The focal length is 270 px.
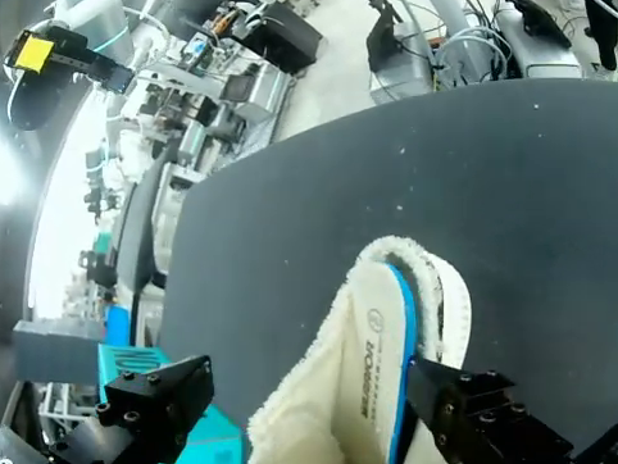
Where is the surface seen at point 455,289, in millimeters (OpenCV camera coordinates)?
(85, 31, 138)

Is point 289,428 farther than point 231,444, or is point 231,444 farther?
point 231,444

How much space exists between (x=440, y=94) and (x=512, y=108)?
0.069m

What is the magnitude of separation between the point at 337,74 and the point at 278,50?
1.912 ft

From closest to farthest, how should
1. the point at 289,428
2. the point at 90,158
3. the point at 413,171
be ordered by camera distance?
the point at 289,428 → the point at 413,171 → the point at 90,158

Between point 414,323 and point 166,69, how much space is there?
216.8cm

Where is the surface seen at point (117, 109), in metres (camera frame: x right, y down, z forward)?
(-0.930, -0.645, 0.993)

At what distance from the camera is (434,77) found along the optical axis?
2.538 ft

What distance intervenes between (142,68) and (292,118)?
111.4 centimetres

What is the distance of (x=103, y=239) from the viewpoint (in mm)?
3761

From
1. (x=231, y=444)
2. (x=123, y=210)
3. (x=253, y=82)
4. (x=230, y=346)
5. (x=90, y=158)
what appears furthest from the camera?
(x=123, y=210)

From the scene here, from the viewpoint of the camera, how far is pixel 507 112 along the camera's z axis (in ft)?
0.506

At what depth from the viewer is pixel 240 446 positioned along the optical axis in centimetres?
24.8

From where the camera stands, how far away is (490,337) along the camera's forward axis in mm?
131

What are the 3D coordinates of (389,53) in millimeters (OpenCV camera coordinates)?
(297, -690, 834)

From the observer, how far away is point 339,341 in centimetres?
14.4

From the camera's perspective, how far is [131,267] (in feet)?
3.718

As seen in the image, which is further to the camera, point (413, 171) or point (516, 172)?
point (413, 171)

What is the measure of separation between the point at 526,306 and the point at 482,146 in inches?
4.61

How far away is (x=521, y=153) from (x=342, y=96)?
60.41 inches

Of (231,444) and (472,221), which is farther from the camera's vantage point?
(231,444)

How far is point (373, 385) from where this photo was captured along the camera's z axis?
0.119 meters

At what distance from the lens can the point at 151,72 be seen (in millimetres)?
1600
